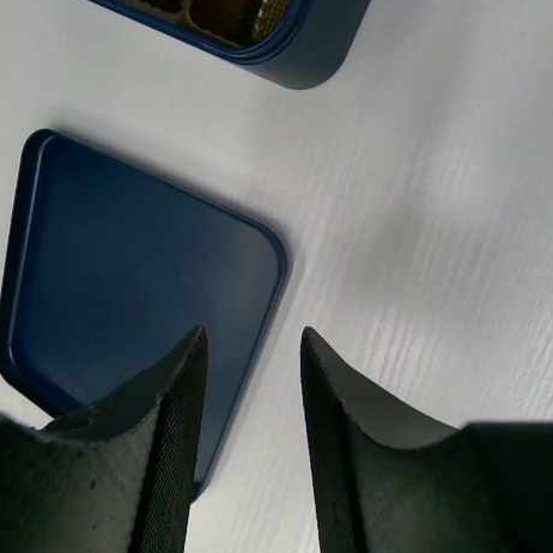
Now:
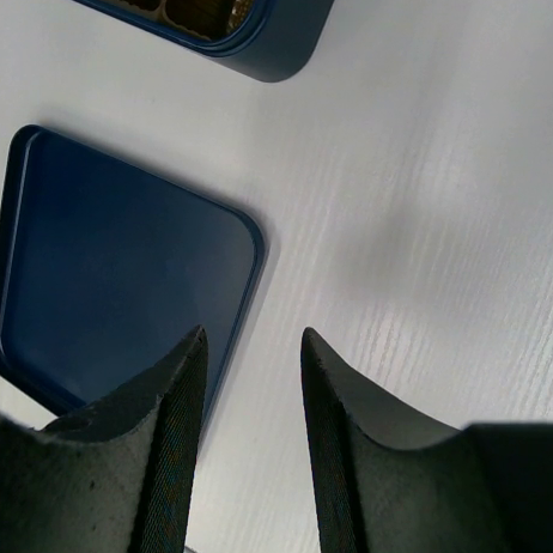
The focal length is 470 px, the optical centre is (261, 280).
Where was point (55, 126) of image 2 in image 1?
[69, 130]
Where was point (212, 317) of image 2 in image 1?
[230, 334]
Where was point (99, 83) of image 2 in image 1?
[116, 86]
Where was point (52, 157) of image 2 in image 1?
[65, 163]
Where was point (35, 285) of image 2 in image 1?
[46, 293]
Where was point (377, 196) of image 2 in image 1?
[411, 214]
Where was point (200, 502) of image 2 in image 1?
[214, 522]
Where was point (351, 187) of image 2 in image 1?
[382, 203]
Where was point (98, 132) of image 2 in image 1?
[114, 137]
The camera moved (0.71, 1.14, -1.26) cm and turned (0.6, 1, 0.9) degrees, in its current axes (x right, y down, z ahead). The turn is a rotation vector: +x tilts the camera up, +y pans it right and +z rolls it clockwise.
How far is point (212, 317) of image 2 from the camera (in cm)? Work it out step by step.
Match in image 1: (230, 334)
Lens distortion: small
With the camera's turn undone = (230, 334) rotated by (-0.6, -1, -0.9) degrees = (223, 340)
Disparity in y = 340 - 317 = 23 px
Pixels from centre = 340 - 280 = 60 px
Depth = (focal length * move down - pixels from centre * move ahead) / disparity = (470 * 1.14 - 60 * (-1.26)) / 23 = (535.8 - (-75.6)) / 23 = 611.4 / 23 = 26.6 cm
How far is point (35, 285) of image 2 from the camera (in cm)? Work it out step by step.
Match in image 1: (46, 293)
Lens distortion: small
With the camera's turn undone = (46, 293) rotated by (-0.6, -1, -0.9) degrees = (36, 302)
Disparity in y = 302 - 285 = 17 px
Pixels from centre = 302 - 280 = 22 px
Depth = (focal length * move down - pixels from centre * move ahead) / disparity = (470 * 1.14 - 22 * (-1.26)) / 17 = (535.8 - (-27.72)) / 17 = 563.52 / 17 = 33.1 cm
